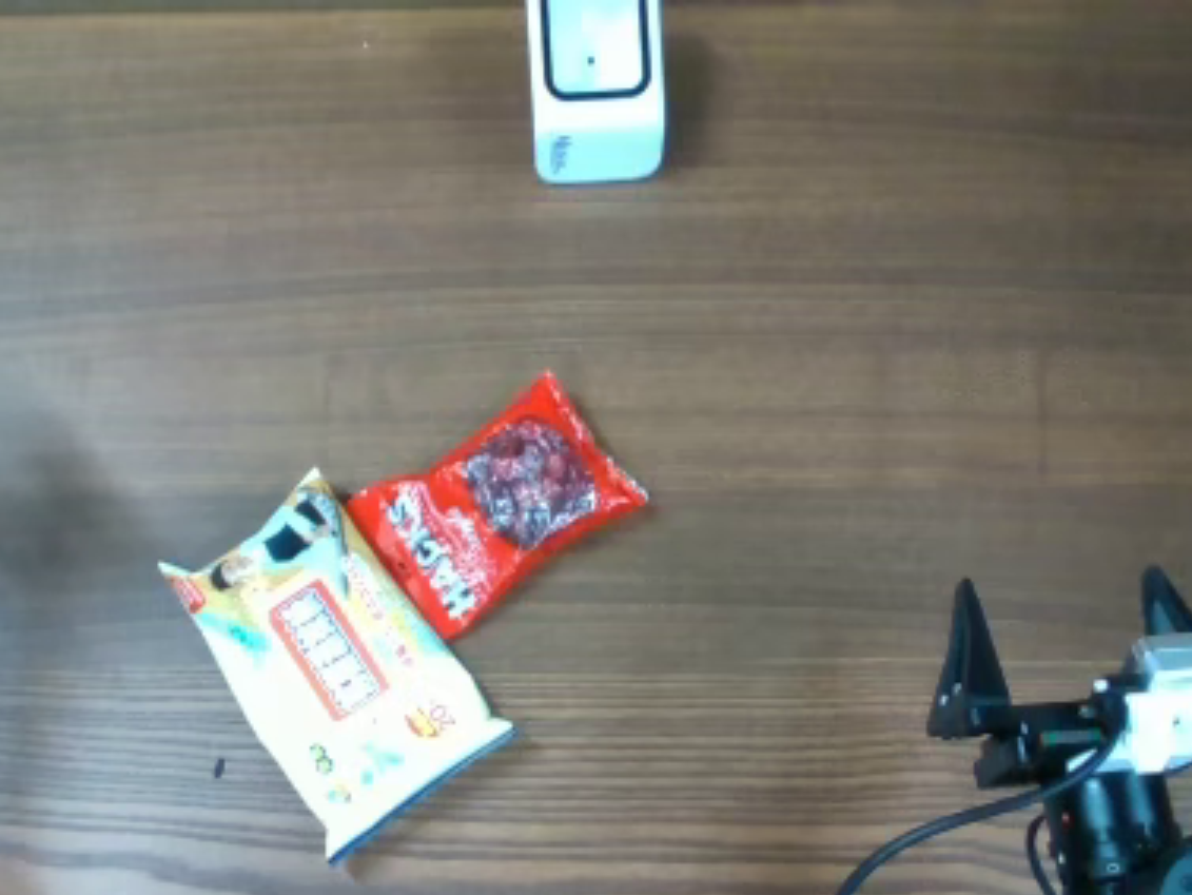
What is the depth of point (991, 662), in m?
0.70
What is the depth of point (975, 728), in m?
0.70
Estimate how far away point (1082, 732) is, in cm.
67.8
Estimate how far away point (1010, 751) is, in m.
0.68
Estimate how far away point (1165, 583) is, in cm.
72.9
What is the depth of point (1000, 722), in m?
0.69
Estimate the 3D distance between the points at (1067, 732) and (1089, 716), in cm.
1.4
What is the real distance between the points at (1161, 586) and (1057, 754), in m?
0.12
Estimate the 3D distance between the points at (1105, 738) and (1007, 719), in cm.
4.5
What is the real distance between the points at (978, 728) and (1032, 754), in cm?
3.2
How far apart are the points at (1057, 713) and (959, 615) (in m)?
0.08
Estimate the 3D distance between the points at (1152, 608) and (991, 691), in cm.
12.2
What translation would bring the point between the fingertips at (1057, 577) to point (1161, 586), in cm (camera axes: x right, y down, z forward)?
4.8, 0.5, -1.2
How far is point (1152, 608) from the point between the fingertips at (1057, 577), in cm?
5.2
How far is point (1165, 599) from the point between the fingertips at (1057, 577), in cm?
5.2
